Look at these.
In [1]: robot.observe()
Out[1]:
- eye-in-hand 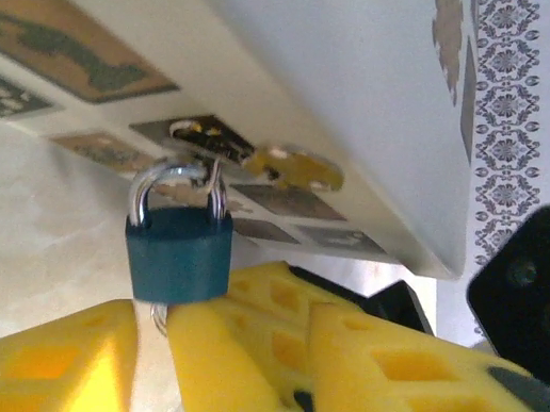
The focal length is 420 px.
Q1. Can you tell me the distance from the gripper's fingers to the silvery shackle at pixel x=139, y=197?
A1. Around 3.4 cm.

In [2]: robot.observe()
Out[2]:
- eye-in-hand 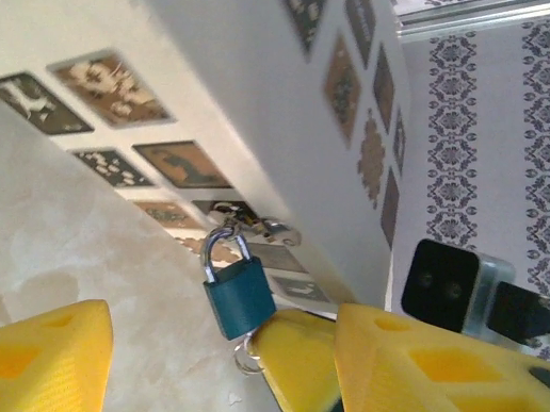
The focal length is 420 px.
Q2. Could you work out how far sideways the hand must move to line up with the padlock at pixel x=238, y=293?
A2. 0.6 cm to the right.

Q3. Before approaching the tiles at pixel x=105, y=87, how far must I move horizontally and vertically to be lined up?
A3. 3.2 cm to the left, 4.3 cm up.

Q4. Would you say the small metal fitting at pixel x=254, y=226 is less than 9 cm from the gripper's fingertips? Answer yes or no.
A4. Yes.

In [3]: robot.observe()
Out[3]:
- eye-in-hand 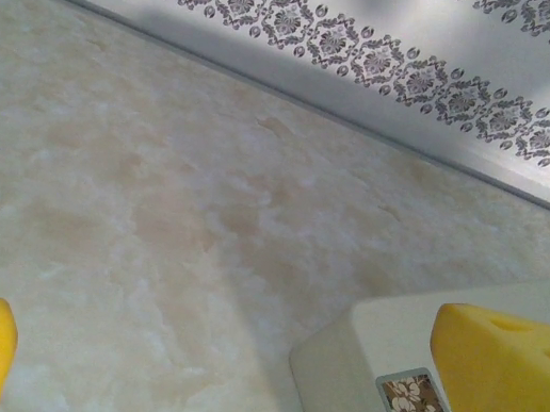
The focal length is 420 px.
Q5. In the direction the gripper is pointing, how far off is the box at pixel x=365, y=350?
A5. Around 9.7 cm.

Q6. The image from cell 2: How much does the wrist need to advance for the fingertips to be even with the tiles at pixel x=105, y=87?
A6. Around 4.0 cm.

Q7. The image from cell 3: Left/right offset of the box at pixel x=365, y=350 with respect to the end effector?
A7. 8.0 cm to the right.

